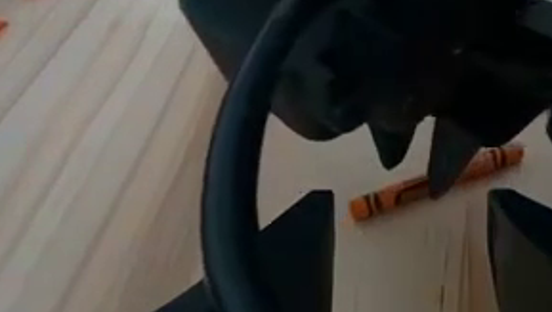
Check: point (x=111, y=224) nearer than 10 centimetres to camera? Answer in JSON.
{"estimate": false}
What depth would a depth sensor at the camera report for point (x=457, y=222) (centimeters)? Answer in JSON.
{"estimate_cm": 25.5}
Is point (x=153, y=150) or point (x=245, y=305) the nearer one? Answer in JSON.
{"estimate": "point (x=245, y=305)"}
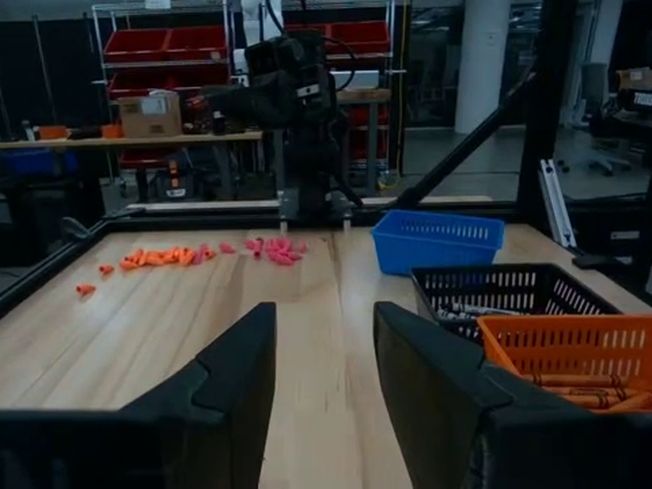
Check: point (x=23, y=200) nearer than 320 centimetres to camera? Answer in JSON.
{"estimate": true}
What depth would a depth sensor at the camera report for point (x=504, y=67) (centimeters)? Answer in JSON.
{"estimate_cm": 515.0}
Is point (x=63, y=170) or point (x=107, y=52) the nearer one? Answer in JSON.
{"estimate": "point (x=63, y=170)"}
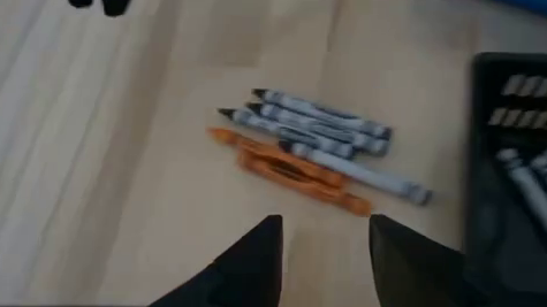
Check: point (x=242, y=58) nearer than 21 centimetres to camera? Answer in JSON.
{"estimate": false}
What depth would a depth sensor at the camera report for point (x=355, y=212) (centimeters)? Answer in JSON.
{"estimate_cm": 19.8}
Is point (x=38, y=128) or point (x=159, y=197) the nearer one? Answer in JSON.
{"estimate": "point (x=159, y=197)"}
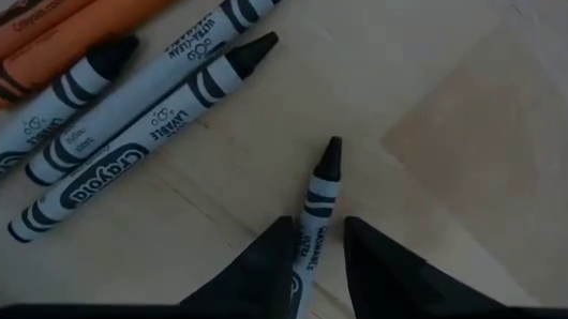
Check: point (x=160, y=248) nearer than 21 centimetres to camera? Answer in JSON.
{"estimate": true}
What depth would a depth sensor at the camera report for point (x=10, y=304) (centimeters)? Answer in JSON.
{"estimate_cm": 11.4}
